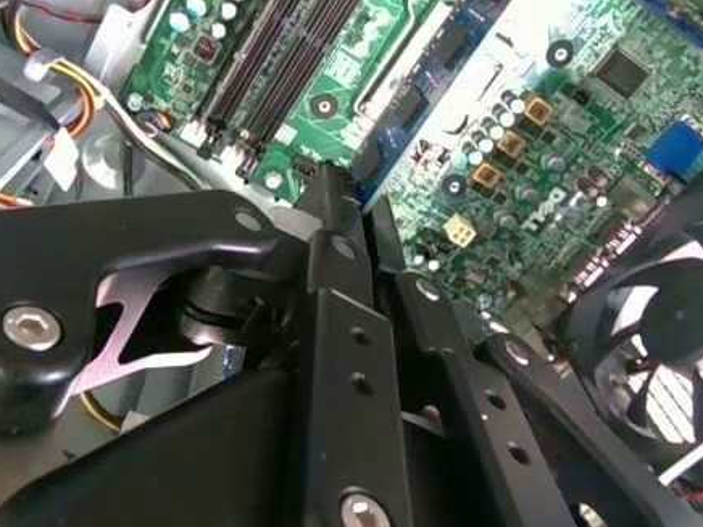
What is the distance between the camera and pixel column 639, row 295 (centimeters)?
27.0 centimeters

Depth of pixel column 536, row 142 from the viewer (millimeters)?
306 millimeters

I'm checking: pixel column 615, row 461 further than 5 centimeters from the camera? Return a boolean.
True

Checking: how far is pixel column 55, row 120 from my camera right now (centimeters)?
22.1 centimeters

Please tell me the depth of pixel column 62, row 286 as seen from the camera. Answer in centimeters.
7.9 centimeters

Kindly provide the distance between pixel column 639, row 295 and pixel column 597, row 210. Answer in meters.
0.071 meters

